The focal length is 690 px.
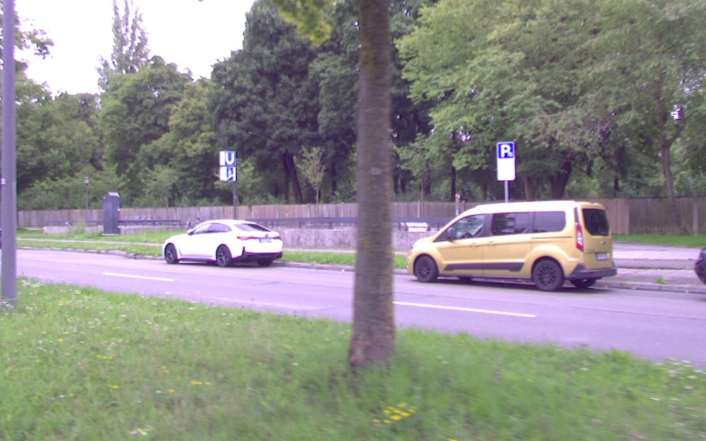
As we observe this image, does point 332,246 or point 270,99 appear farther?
point 270,99

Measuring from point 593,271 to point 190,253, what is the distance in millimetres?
13392

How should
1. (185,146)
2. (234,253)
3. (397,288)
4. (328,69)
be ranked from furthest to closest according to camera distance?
(185,146) > (328,69) > (234,253) > (397,288)

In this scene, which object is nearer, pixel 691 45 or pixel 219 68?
pixel 691 45

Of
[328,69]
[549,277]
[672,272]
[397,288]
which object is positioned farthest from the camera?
[328,69]

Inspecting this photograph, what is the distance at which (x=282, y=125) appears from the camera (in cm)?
5194

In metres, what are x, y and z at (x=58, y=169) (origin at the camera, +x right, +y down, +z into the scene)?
(-21.52, -3.61, 50.38)

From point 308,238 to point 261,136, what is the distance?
27.2 m

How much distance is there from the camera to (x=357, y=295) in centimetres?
1307

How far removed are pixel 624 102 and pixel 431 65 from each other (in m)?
12.7

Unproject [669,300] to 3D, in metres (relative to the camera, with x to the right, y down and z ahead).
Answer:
(5.65, 1.39, 12.30)

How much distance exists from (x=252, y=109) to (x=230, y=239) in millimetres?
31583

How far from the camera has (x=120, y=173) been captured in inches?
2820

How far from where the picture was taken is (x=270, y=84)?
2077 inches

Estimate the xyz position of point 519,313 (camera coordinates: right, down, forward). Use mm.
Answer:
(2495, 1352, 10363)

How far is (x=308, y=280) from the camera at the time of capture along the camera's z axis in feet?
54.8

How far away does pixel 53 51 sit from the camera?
44.5ft

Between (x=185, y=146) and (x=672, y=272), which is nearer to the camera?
(x=672, y=272)

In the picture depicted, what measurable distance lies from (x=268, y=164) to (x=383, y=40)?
57.7m

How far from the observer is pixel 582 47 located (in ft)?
101

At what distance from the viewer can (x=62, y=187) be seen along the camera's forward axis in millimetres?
62961

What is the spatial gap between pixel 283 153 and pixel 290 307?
138ft

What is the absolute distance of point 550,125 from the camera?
1025 inches
